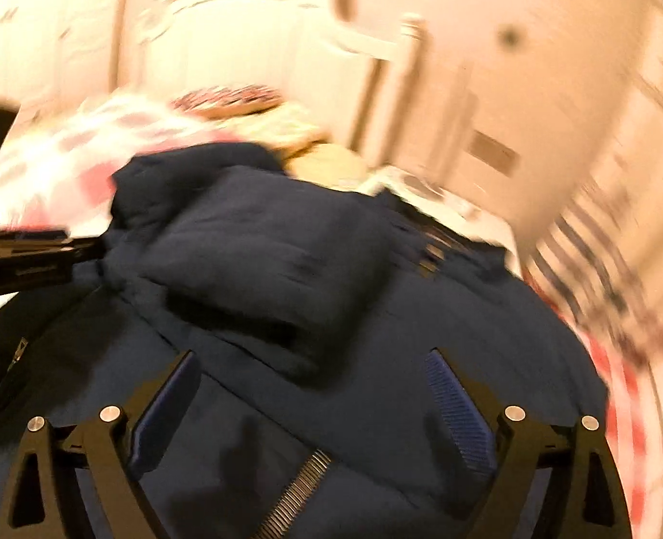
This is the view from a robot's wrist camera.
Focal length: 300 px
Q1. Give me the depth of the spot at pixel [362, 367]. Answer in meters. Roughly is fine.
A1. ~0.20 m

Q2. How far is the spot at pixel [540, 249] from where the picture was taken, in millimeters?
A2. ~696 mm

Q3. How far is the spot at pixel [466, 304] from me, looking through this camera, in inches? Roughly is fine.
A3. ~11 in

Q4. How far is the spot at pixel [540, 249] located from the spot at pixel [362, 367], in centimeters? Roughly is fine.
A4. ~77 cm

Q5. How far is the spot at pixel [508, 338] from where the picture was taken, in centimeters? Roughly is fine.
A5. ~25 cm

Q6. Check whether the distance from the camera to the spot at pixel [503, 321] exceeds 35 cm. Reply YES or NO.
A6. NO

